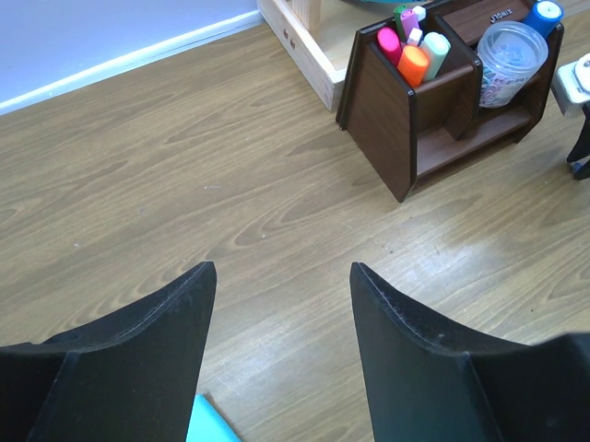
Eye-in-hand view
* **the orange highlighter at (412, 64) grasp width:** 2.5 cm.
* **camera-to-orange highlighter at (412, 64) distance:** 30.7 cm.
